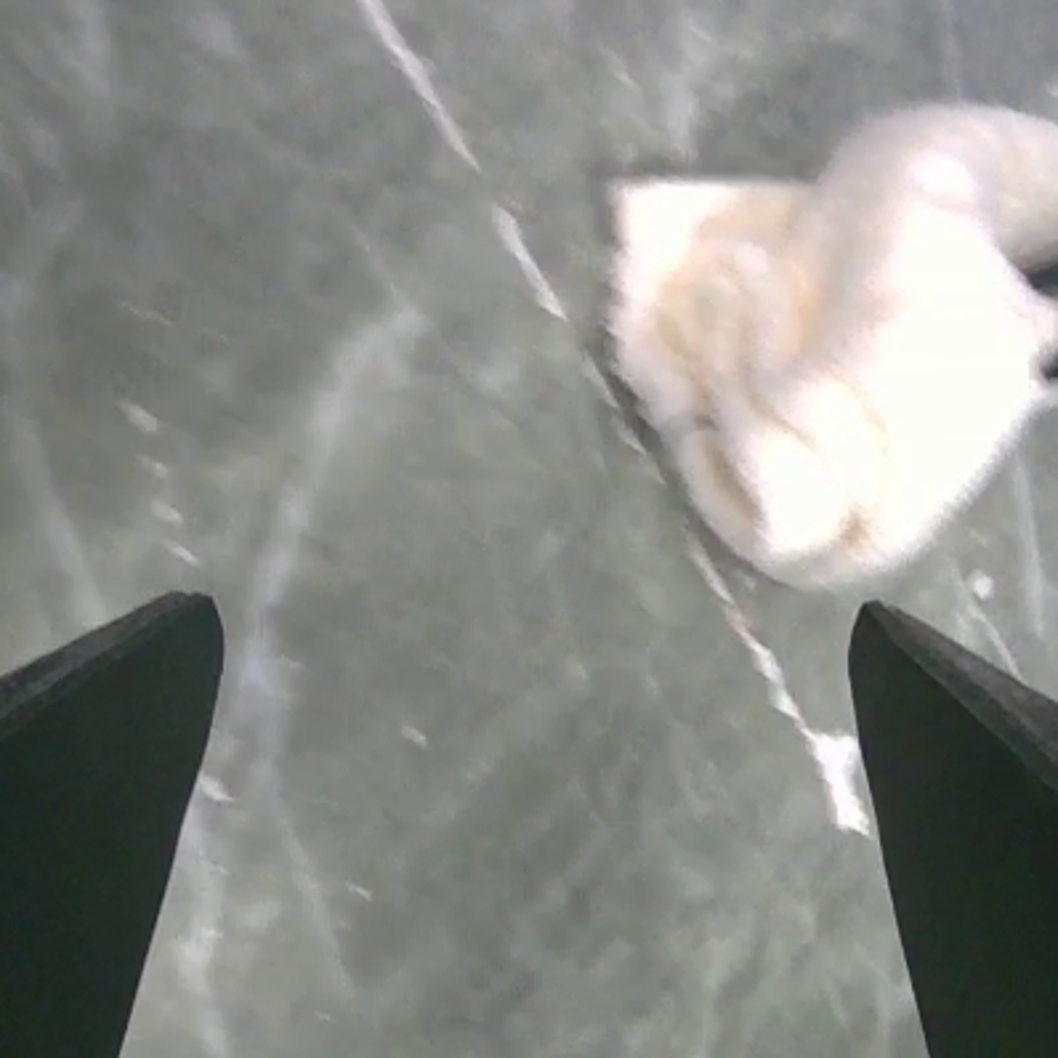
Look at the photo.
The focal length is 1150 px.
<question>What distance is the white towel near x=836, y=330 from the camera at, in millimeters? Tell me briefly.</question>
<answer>In camera coordinates, the white towel near x=836, y=330 has a depth of 261 mm.</answer>
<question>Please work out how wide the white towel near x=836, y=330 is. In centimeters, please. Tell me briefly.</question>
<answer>From the image, the width of the white towel near x=836, y=330 is estimated at 10.5 cm.</answer>
